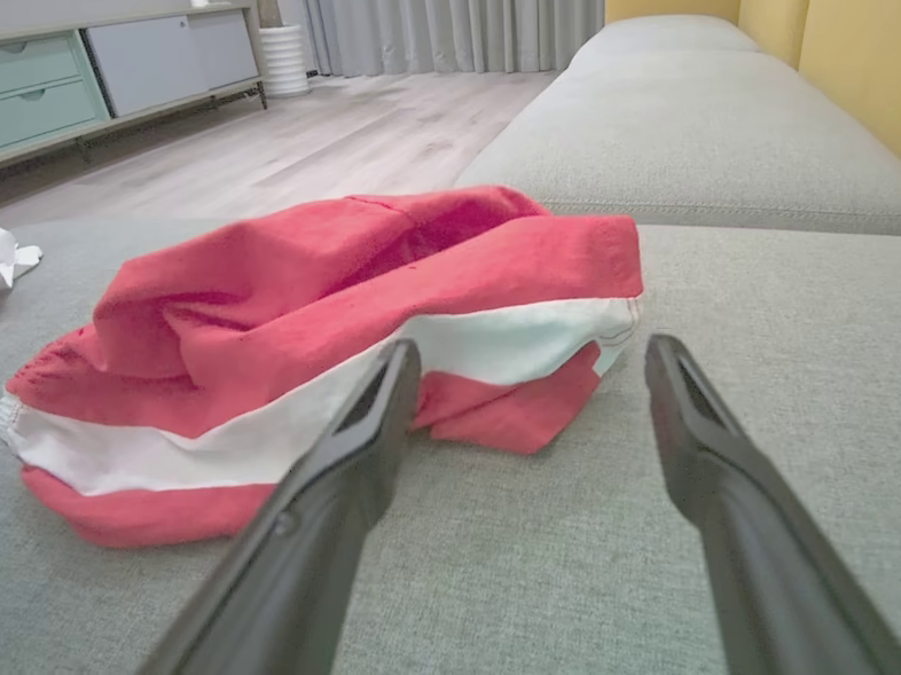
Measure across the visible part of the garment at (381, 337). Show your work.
True span: about 25.9 cm
Endpoints: (6, 440), (639, 268)
Span in pixels = sqrt((639 - 6)^2 + (440 - 268)^2) = 656 px
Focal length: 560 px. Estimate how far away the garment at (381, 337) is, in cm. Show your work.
Depth = focal length * true span / span in pixels = 560 * 25.9 / 656 = 22.1 cm
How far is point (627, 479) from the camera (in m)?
0.21
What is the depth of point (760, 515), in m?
0.07
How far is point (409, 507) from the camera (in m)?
0.21
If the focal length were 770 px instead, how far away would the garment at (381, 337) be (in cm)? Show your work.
Depth = focal length * true span / span in pixels = 770 * 25.9 / 656 = 30.4 cm
